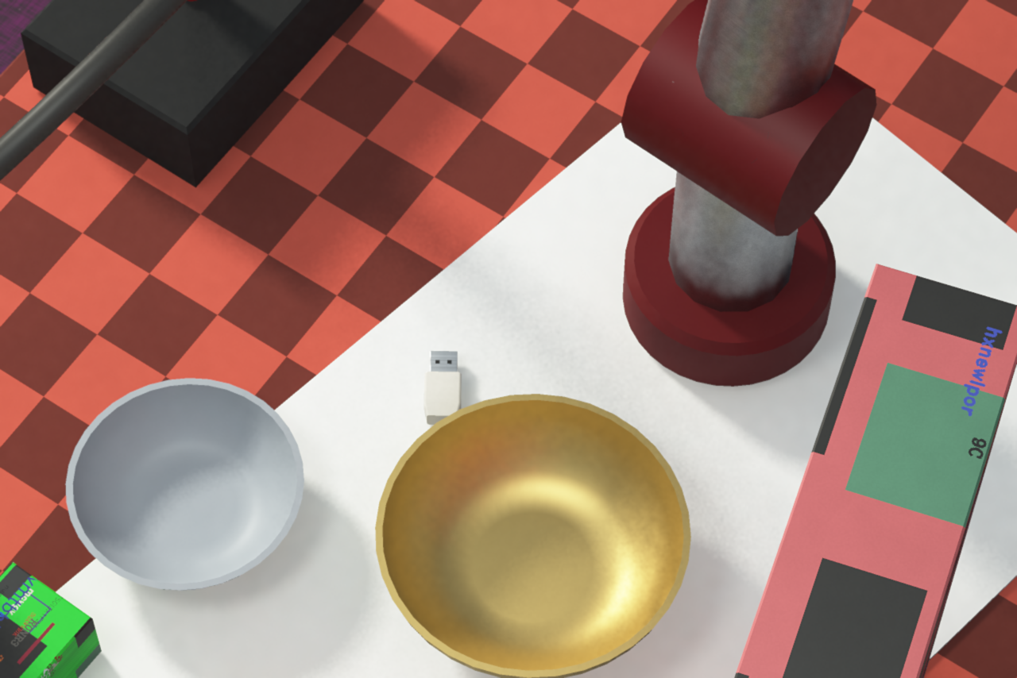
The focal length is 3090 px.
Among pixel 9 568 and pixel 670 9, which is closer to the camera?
pixel 9 568

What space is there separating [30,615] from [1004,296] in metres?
0.449

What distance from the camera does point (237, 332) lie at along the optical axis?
1360mm

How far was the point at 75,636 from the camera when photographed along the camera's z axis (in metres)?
1.248

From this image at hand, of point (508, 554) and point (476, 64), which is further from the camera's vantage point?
point (476, 64)

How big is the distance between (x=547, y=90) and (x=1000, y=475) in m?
0.278

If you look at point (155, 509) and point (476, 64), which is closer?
point (155, 509)

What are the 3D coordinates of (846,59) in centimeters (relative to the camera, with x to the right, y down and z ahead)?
(15.7, -13.0, 143.3)

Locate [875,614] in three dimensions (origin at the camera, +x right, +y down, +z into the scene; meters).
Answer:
(0.115, 0.086, 0.965)

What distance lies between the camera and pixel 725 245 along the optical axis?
4.189 feet

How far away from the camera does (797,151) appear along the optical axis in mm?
1195

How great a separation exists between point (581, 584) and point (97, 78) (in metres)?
0.298

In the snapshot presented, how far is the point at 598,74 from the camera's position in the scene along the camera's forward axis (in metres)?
1.429

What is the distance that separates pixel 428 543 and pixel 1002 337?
353 mm

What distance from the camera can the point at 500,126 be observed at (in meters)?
1.414

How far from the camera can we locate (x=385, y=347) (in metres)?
1.354

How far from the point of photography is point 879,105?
1420 mm
